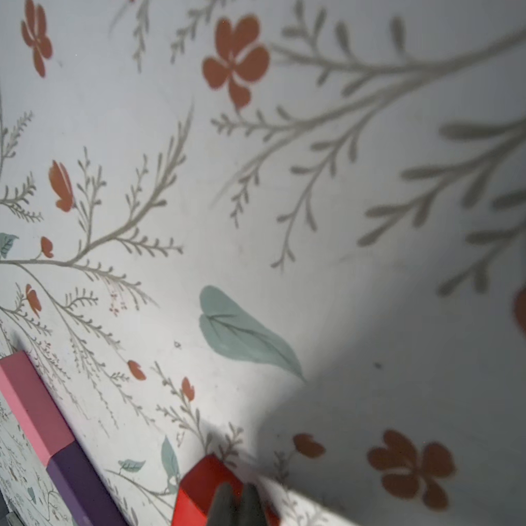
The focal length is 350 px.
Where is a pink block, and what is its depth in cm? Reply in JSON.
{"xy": [16, 376], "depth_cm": 19.9}
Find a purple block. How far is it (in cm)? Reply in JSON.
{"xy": [85, 495], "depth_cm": 18.8}
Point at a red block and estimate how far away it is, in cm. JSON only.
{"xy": [199, 484], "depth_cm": 10.7}
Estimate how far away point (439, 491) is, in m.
0.067
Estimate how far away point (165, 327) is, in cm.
10.8
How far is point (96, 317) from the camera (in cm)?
13.6
